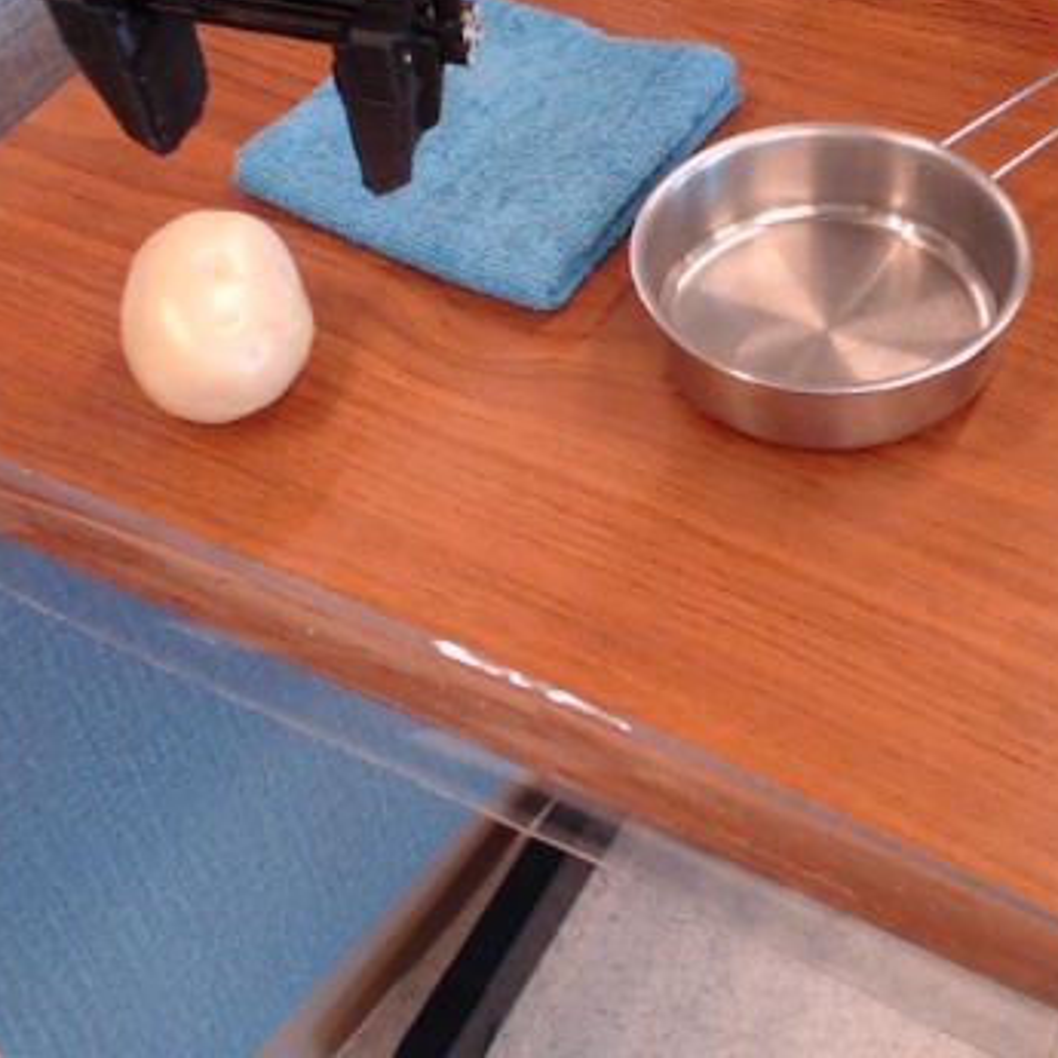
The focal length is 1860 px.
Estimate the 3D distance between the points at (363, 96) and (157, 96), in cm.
6.0
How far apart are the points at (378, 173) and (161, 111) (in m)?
0.055
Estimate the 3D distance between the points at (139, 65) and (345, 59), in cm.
5.7
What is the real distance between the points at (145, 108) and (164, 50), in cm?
1.4
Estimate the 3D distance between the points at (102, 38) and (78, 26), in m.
0.006
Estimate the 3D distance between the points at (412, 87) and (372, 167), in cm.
2.8
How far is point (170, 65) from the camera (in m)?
0.425
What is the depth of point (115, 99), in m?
0.415
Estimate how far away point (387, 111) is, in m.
0.395
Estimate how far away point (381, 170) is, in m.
0.413
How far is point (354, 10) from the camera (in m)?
0.389
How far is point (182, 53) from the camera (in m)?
0.430
